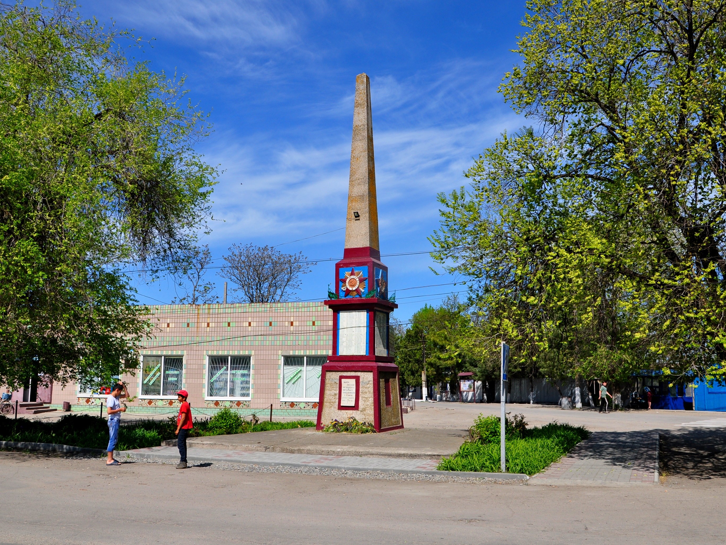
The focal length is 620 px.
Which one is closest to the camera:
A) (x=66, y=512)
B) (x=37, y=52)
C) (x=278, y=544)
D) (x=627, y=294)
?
(x=278, y=544)

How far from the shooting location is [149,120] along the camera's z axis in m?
18.3

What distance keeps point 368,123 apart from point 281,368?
1383 centimetres

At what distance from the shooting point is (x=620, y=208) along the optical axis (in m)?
12.8

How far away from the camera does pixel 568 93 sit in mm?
14536

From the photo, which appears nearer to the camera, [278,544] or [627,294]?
[278,544]

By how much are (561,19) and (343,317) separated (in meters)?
11.1

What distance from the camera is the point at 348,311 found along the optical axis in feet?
67.9

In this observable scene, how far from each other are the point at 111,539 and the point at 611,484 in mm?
8251

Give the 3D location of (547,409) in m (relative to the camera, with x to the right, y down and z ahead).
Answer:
(13.12, 9.69, 43.84)

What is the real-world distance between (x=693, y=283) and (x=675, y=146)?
9.40 feet

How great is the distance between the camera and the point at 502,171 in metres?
15.6

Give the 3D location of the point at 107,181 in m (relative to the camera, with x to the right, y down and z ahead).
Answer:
(-7.20, -2.56, 17.61)

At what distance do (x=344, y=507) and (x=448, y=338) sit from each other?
57.3 metres

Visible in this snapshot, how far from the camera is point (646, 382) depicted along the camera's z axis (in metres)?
44.2

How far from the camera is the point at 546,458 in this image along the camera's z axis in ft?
42.2

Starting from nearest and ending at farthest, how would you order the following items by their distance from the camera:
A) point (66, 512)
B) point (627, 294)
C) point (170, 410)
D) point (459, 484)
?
point (66, 512) → point (459, 484) → point (627, 294) → point (170, 410)

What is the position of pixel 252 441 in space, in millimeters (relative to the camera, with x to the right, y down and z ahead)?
(-3030, 4620, 17023)

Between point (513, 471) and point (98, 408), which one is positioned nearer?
point (513, 471)

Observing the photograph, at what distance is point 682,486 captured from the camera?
1093cm

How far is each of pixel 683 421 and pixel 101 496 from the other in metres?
27.0

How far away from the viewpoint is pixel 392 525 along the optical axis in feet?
25.4

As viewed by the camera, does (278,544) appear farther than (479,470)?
No
